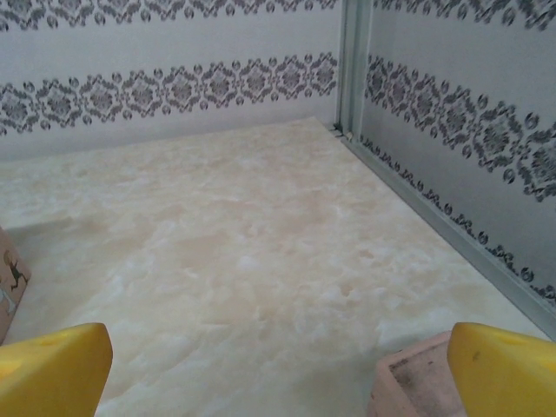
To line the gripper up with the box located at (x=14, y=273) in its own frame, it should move 21.8 centimetres to the left and 9.4 centimetres down.
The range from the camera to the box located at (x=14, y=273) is 27.9 centimetres.
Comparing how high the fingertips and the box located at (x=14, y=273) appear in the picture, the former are lower.
